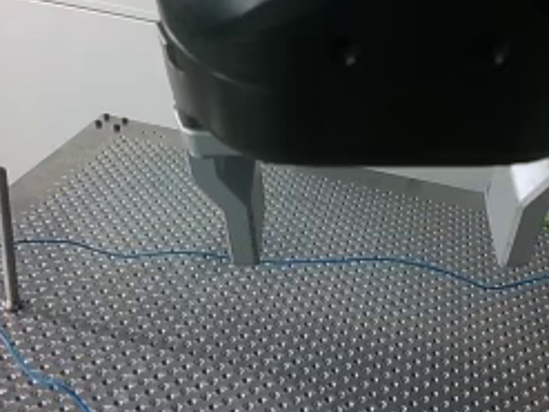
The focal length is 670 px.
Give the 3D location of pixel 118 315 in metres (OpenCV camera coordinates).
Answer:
(-0.159, 0.112, 0.708)

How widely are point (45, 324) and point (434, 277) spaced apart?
44.5 cm

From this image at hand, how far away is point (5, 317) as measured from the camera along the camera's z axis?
2.265 feet

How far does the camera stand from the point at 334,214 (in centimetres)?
93.0

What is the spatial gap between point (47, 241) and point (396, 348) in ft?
1.370

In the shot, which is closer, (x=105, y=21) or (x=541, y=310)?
(x=541, y=310)

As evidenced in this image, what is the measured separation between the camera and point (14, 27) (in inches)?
63.17

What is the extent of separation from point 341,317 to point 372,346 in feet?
0.174

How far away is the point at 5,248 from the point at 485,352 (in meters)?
0.497

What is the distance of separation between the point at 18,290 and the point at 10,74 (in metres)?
1.082

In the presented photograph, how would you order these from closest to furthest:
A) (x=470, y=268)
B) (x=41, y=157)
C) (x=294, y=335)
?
(x=294, y=335)
(x=470, y=268)
(x=41, y=157)

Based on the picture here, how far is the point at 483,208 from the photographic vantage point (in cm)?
99.7

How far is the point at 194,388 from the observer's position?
2.066ft

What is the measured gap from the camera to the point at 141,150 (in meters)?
1.036

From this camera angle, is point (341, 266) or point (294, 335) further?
point (341, 266)

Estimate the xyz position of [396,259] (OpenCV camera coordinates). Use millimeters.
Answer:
(156, 68, 851)

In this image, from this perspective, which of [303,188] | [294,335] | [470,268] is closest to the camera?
[294,335]

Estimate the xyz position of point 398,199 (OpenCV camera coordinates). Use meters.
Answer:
(0.184, -0.010, 0.989)

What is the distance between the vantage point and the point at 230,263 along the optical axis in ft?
2.637

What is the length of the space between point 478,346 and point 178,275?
13.54 inches

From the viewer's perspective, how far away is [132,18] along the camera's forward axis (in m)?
1.523

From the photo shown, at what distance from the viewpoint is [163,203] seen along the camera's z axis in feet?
2.974

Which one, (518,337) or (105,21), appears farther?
(105,21)
